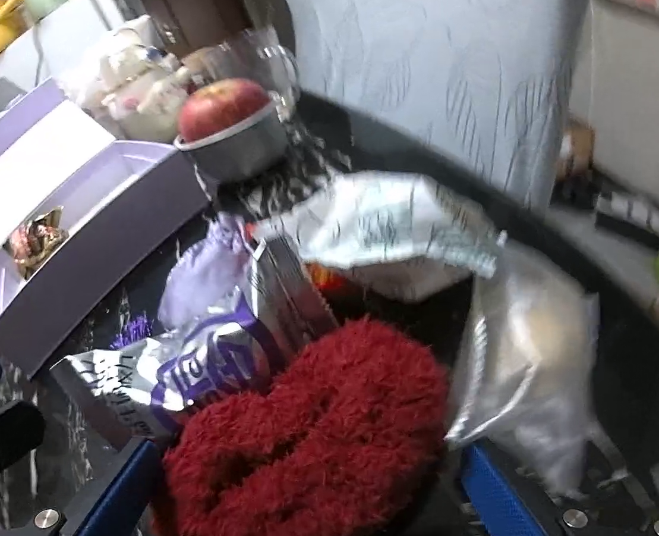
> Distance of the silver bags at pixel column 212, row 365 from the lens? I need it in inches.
About 4.8 in
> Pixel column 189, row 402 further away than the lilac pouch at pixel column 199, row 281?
Nope
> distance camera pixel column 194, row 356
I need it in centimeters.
About 12.4 cm
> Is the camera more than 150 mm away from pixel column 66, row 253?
Yep
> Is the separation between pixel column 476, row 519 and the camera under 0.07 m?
Nope
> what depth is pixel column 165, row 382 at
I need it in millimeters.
About 122 mm
